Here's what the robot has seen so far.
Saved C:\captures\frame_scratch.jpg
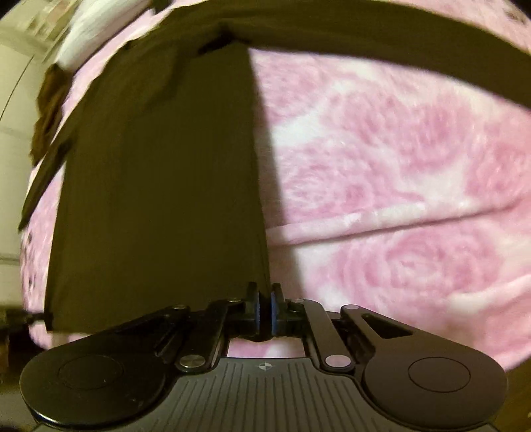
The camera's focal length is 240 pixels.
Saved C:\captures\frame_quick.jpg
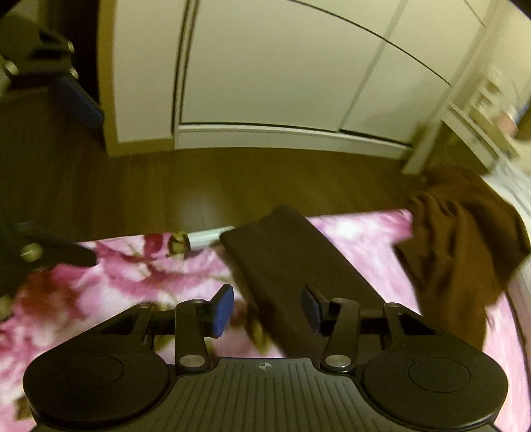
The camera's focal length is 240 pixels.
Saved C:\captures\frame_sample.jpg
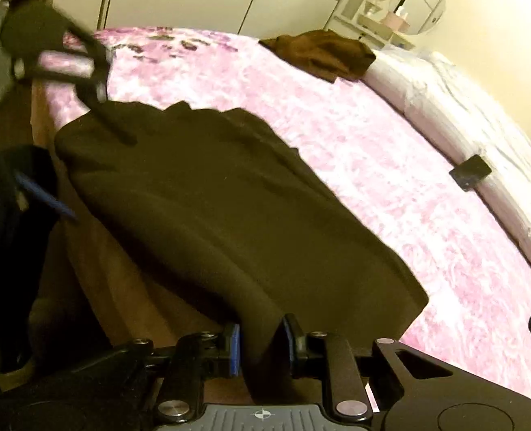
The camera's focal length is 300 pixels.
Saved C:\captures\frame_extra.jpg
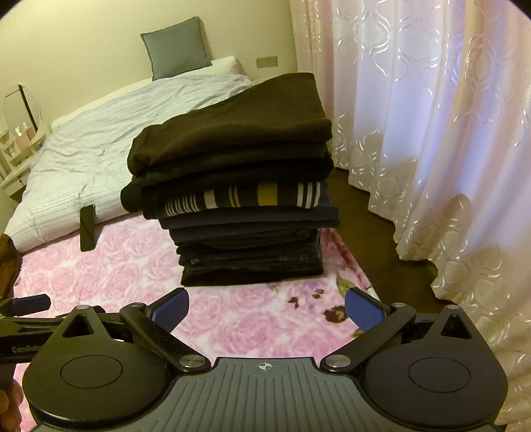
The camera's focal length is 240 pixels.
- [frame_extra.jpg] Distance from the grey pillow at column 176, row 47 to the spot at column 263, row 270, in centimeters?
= 147.1
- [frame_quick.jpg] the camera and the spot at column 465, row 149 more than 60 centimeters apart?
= yes
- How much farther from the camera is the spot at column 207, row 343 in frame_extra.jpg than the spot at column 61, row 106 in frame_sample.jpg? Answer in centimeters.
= 24.0
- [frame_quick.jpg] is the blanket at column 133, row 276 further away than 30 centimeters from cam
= no
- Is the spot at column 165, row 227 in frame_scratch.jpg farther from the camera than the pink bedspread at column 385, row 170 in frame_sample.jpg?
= no
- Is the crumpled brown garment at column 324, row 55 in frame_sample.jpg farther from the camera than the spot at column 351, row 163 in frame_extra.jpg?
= no
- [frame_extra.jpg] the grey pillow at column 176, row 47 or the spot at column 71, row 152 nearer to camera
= spot at column 71, row 152
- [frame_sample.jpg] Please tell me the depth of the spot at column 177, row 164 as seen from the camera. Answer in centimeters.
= 24.9
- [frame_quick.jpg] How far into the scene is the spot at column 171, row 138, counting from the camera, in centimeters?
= 105.9
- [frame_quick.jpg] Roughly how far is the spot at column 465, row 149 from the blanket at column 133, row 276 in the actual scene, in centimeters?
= 176.3
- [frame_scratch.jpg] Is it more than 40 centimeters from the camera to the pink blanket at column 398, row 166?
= no
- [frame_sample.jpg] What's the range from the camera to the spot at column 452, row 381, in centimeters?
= 5.8
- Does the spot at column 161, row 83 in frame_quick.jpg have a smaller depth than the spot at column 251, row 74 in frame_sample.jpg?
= no
